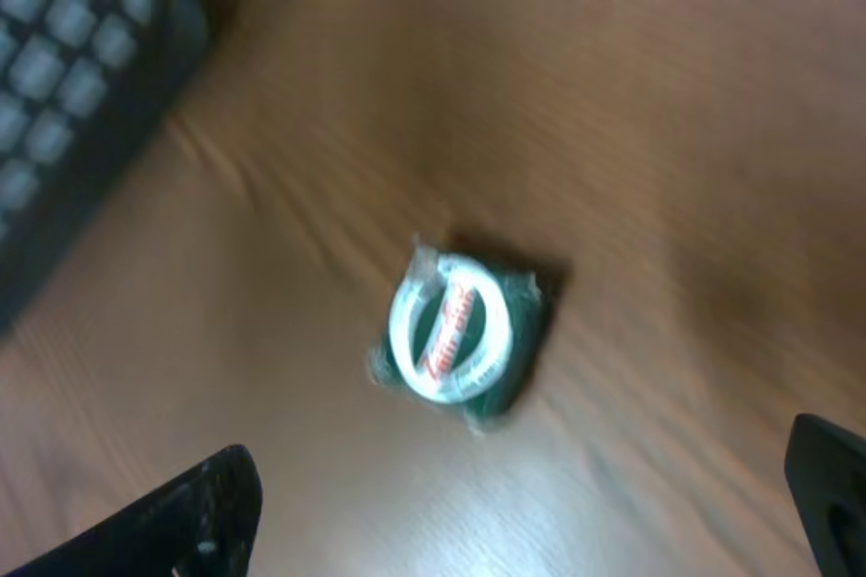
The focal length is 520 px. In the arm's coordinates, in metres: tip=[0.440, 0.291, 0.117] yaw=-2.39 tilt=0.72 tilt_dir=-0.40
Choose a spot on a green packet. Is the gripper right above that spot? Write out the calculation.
Green packet: at (469, 313)
Where the gripper would land: (611, 436)
Error right in the picture ≈ -0.053 m
Error up in the picture ≈ 0.048 m
Picture right, in the arm's axes = (cos(yaw), sin(yaw)) = (cos(-2.39), sin(-2.39)) = (-0.731, -0.683)
Picture up, in the arm's axes = (-sin(yaw), cos(yaw)) = (0.683, -0.731)
Move = error right × picture right + error up × picture up = -0.053 × (-0.731, -0.683) + 0.048 × (0.683, -0.731) = (0.072, 0.001) m
New position = tip + move = (0.440, 0.291) + (0.072, 0.001) = (0.512, 0.292) m
Length of the move = √(0.072² + 0.001²) = 0.072 m
Lined up (within 0.02 m)? 0.072 ≥ 0.02, so no
